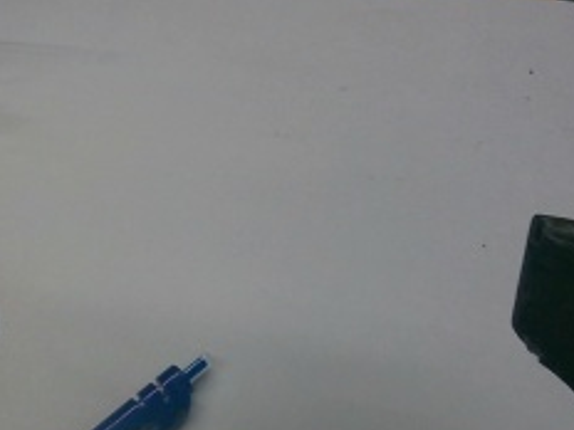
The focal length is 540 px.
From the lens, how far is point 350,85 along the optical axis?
301 millimetres

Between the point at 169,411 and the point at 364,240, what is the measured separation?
105 mm

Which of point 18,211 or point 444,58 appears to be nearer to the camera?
point 18,211

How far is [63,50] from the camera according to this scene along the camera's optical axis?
1.054 feet

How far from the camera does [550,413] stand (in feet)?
0.613

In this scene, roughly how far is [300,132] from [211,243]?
0.269ft

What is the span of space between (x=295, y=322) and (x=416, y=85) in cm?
16.2

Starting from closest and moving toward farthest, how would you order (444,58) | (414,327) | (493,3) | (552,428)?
1. (552,428)
2. (414,327)
3. (444,58)
4. (493,3)

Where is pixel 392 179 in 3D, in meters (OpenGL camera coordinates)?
(0.046, 0.016, -0.254)

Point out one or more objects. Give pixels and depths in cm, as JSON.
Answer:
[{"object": "blue pen", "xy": [129, 428], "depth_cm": 16.4}]

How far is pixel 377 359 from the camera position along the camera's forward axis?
196 mm

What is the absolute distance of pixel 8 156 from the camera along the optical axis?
0.256m

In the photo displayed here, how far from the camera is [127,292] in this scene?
0.208 meters

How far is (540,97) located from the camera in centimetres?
29.8

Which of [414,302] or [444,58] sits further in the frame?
[444,58]

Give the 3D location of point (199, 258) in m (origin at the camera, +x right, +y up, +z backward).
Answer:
(-0.037, -0.018, -0.220)

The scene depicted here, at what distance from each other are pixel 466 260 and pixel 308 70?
0.143 meters

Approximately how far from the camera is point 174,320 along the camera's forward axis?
0.658ft
